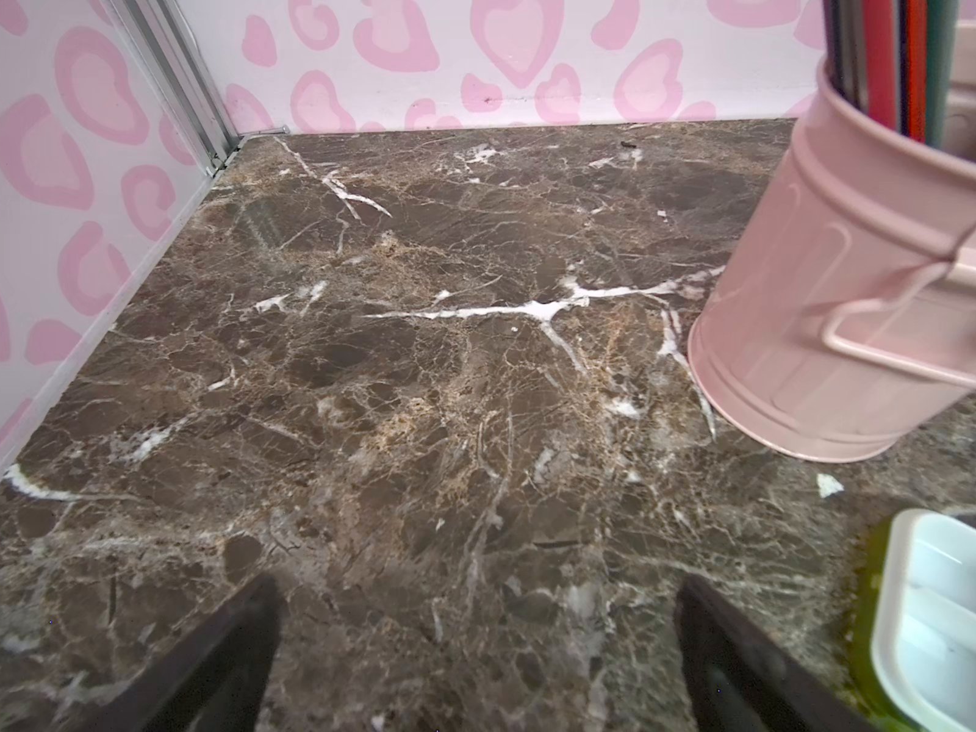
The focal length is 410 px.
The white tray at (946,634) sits 15 cm from the gripper's fingertips.
